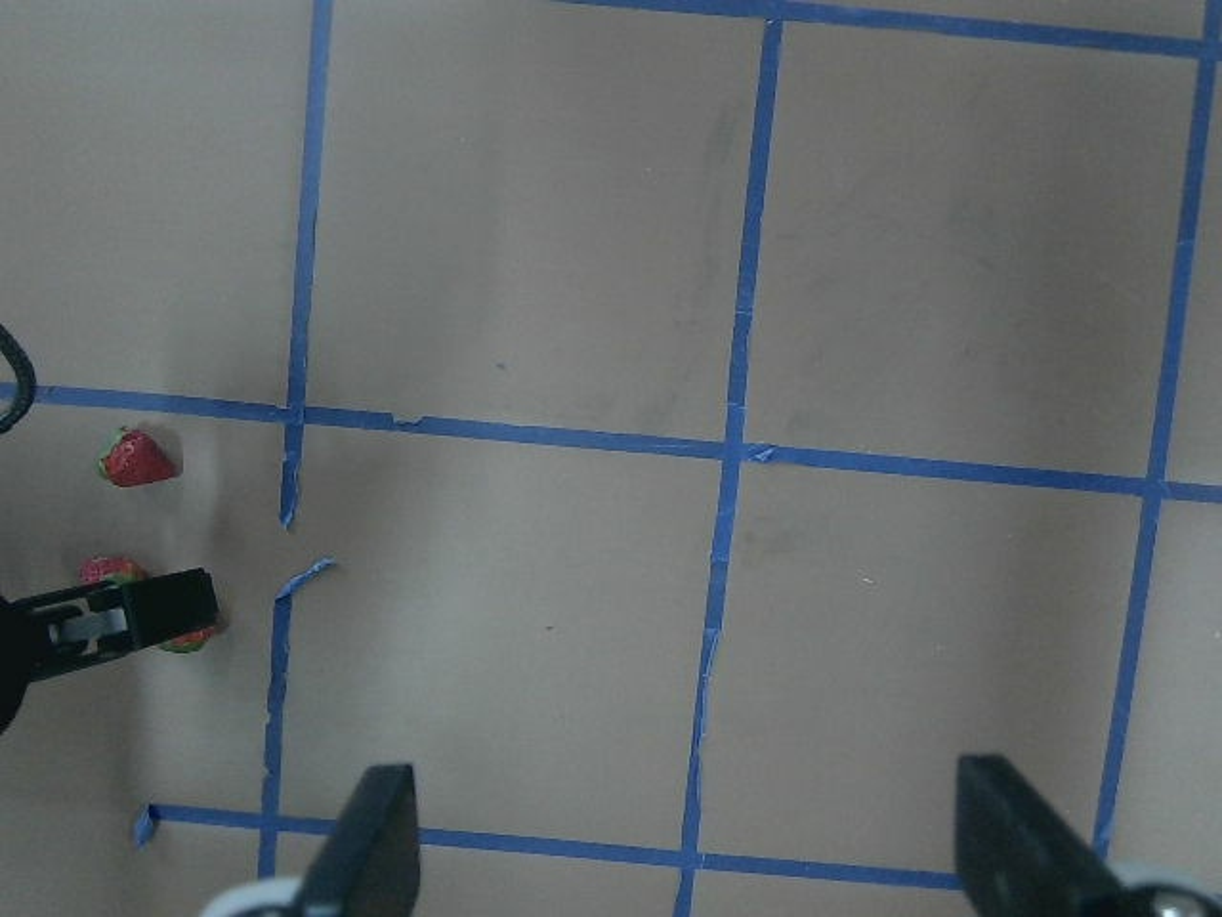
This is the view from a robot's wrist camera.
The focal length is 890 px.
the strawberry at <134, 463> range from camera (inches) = 18.4
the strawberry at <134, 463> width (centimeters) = 2.9
